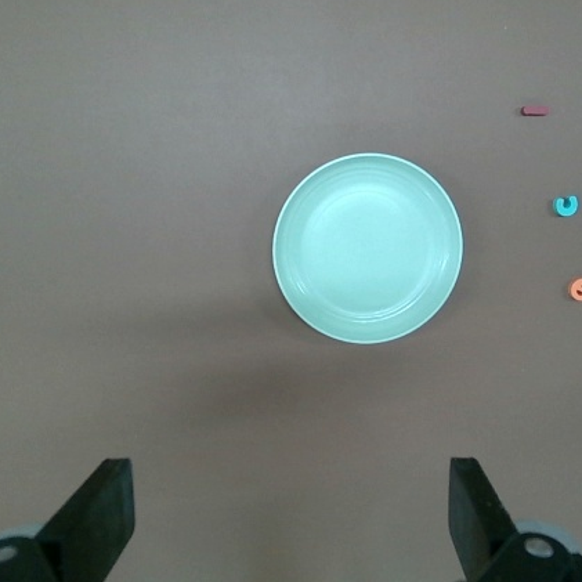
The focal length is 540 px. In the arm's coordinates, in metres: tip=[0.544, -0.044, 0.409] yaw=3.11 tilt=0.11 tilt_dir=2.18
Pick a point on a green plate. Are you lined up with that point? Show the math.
Green plate: pixel (368, 248)
Going straight down, the gripper lands at: (289, 259)
Offset right in the picture ≈ 0.084 m
Offset up in the picture ≈ 0.008 m
Picture right, in the arm's axes = (cos(yaw), sin(yaw)) = (cos(3.11), sin(3.11)) = (-1.000, 0.032)
Picture up, in the arm's axes = (-sin(yaw), cos(yaw)) = (-0.032, -1.000)
Move = offset right × picture right + offset up × picture up = 0.084 × (-1.000, 0.032) + 0.008 × (-0.032, -1.000) = (-0.084, -0.005) m
New position = tip + move = (0.544, -0.044) + (-0.084, -0.005) = (0.460, -0.049) m
Distance to move = √((-0.084)² + (-0.005)²) = 0.084 m
Lined up (within 0.02 m)? 0.084 ≥ 0.02, so no
